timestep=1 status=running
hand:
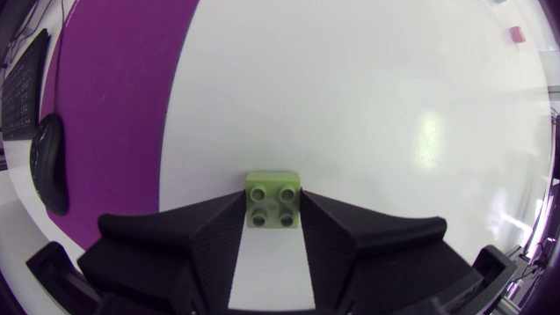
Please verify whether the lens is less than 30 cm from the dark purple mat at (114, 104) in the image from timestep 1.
yes
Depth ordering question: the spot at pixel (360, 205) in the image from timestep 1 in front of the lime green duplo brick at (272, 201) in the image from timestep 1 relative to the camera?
no
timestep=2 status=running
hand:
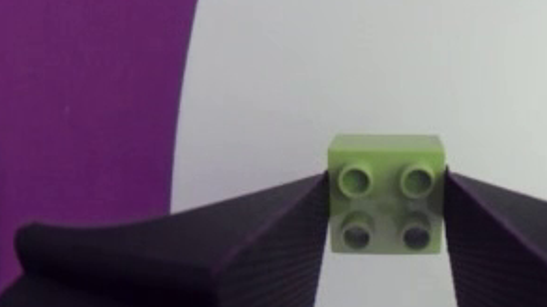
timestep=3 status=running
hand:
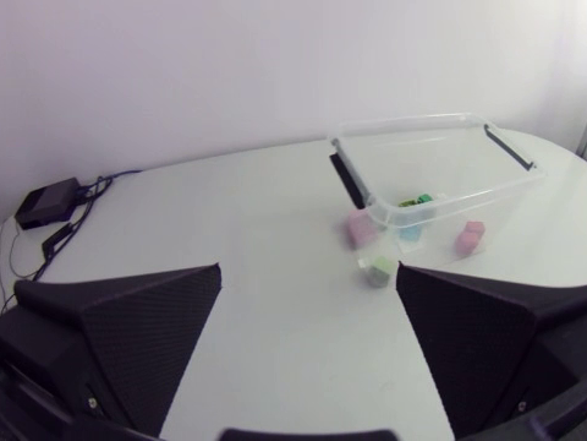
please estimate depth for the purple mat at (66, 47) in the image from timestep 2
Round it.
The camera's distance to the purple mat at (66, 47) in the image from timestep 2 comes out to 23 cm.
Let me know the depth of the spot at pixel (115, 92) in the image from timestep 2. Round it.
Looking through the camera, the spot at pixel (115, 92) in the image from timestep 2 is about 23 cm away.
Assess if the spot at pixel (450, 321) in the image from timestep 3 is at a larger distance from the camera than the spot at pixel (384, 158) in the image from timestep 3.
no
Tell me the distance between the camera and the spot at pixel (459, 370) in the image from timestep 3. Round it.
The spot at pixel (459, 370) in the image from timestep 3 appears at a camera distance of 6 cm.
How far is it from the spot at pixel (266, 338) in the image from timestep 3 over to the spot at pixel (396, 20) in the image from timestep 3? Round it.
Between the spot at pixel (266, 338) in the image from timestep 3 and the spot at pixel (396, 20) in the image from timestep 3, the distance is 67 cm.
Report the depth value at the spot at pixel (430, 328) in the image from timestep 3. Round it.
Along the camera's viewing axis, the spot at pixel (430, 328) in the image from timestep 3 is 8 cm out.
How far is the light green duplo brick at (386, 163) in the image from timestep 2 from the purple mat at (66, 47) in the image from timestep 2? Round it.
Going straight from the light green duplo brick at (386, 163) in the image from timestep 2 to the purple mat at (66, 47) in the image from timestep 2 covers 21 cm.
